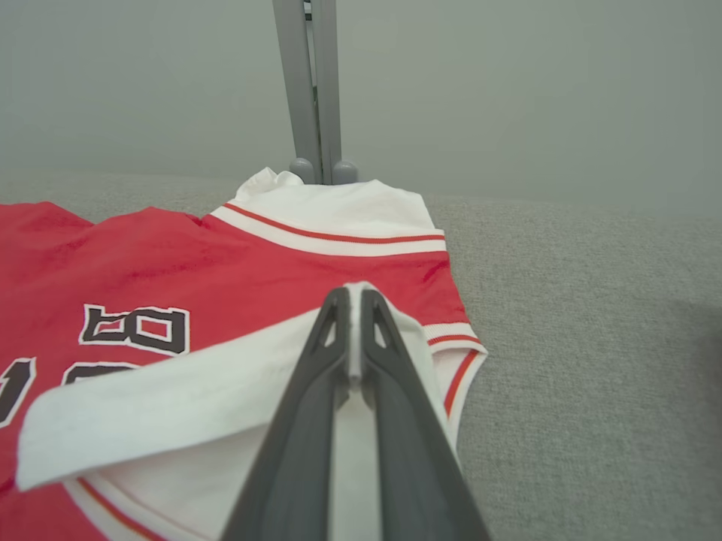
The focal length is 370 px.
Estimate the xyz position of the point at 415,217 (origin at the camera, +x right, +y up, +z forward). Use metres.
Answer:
(0.034, 0.033, 0.236)

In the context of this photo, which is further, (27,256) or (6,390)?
(27,256)

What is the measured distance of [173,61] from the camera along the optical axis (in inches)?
20.15

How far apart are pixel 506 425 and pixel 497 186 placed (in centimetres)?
50.8

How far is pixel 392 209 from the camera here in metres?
0.237

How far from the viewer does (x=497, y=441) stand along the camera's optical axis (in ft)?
0.515

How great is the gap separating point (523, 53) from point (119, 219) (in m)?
0.490

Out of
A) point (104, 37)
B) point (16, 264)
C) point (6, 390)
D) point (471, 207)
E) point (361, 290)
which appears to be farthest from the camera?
point (104, 37)

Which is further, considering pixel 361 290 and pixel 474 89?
pixel 474 89

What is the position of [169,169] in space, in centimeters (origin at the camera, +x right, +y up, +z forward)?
(-34.0, 18.0, 64.0)

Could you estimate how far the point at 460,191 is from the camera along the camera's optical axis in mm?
615

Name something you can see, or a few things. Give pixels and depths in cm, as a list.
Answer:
- white sleeve (177,399): 11.1 cm

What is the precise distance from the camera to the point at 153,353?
17.0 cm

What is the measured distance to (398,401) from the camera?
0.229 ft

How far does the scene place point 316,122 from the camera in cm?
56.4

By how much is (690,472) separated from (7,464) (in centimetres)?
27.6

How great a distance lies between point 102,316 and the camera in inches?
7.46

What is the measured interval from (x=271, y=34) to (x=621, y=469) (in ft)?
1.827
